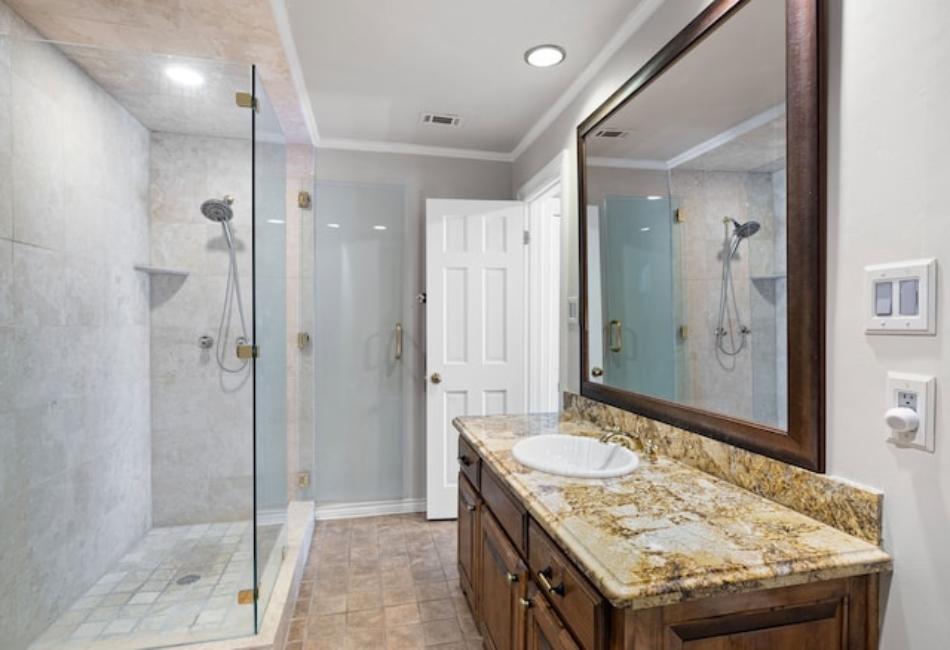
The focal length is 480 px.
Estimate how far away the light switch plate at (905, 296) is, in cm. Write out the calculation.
Edges: (900, 261), (900, 334)
Actual size ≈ 14.1 cm
Size in pixels = 334 − 261 = 73 px
Distance = focal length × actual size ÷ size in pixels = 480 × 14.1 ÷ 73 = 92.7 cm
